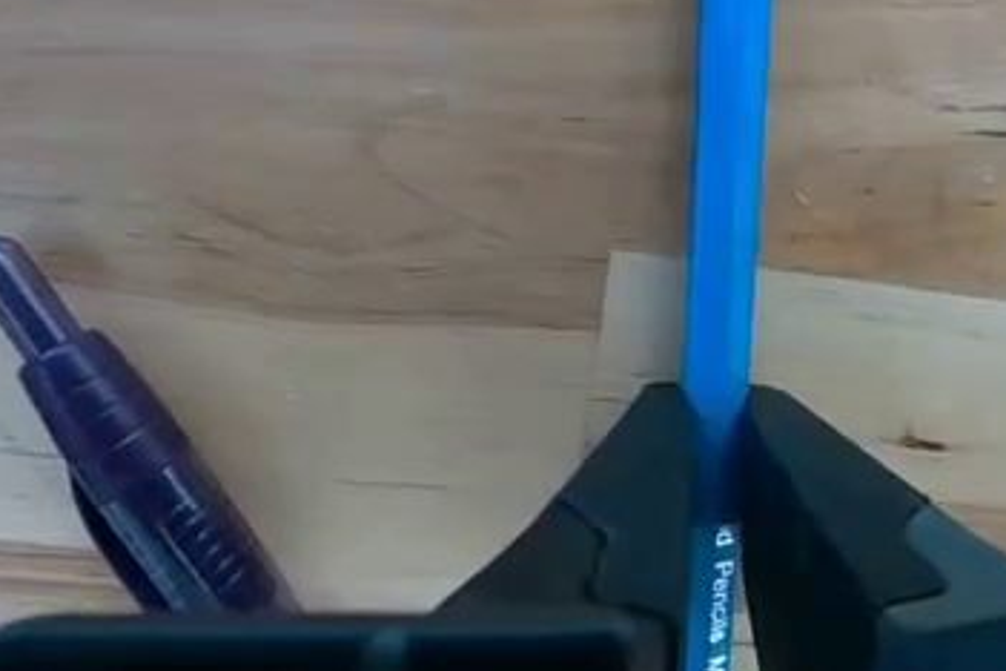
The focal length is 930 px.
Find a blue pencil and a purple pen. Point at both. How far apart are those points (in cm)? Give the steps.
Blue pencil: at (735, 90), depth ≈ 9.6 cm
Purple pen: at (130, 451), depth ≈ 10.0 cm
Difference across the image ≈ 7.5 cm
Depth difference = 10.0 − 9.6 = 0.4 cm
Straight-line distance = √(difference across the image² + depth difference²) = √(7.5² + 0.4²) = 7.5 cm
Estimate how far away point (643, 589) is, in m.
0.06
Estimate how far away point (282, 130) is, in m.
0.10
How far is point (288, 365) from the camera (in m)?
0.10
